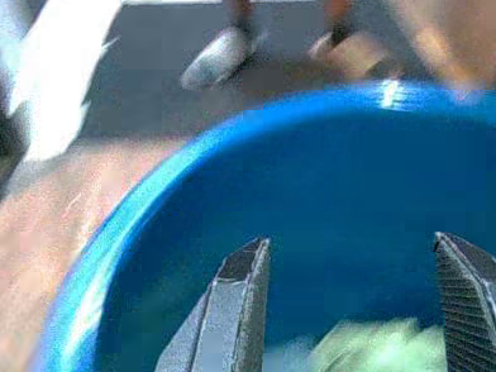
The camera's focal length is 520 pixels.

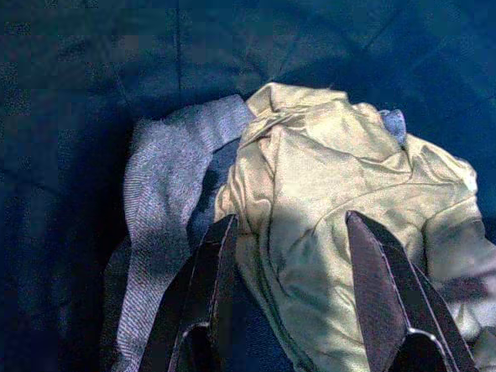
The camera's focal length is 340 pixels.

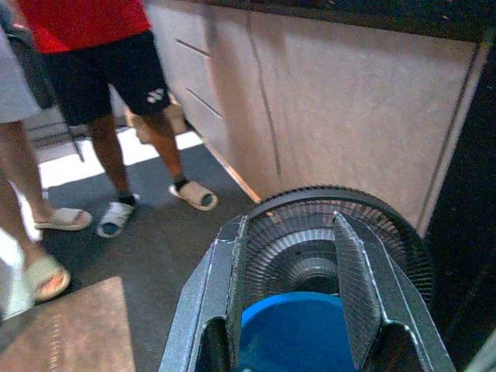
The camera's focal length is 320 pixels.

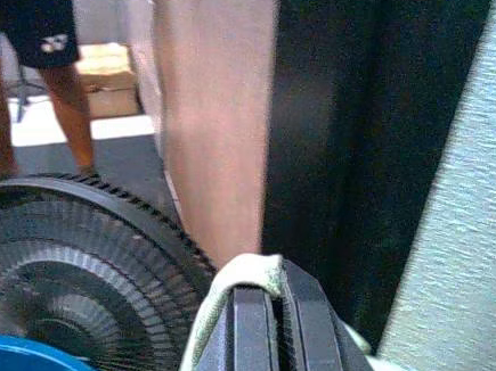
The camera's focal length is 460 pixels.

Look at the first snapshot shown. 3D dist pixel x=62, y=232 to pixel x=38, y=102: 375 millimeters
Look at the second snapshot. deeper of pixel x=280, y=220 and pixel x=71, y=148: Pixel x=280, y=220
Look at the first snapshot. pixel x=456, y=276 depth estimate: 93 millimeters
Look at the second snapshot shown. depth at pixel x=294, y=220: 204 millimeters
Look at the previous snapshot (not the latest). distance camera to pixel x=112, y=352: 918 millimeters
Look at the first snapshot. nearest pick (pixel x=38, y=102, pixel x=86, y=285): Pixel x=86, y=285
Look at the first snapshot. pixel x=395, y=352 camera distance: 303 millimeters
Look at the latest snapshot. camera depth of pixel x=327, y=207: 260 millimeters
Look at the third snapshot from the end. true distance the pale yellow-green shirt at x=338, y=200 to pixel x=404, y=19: 122 millimeters
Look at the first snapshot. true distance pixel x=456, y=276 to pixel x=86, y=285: 121 millimeters
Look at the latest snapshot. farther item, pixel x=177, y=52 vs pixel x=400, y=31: Pixel x=177, y=52
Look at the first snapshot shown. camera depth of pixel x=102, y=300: 167 millimeters
